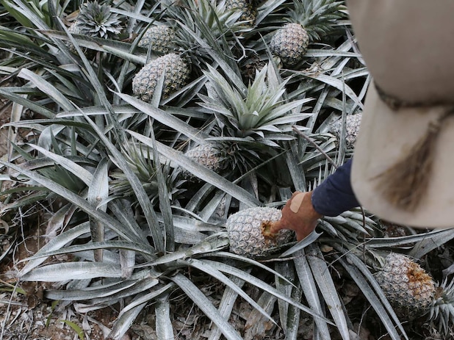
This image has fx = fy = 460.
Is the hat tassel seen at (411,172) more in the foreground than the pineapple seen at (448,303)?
yes

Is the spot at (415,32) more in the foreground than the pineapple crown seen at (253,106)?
yes

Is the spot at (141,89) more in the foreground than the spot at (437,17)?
no

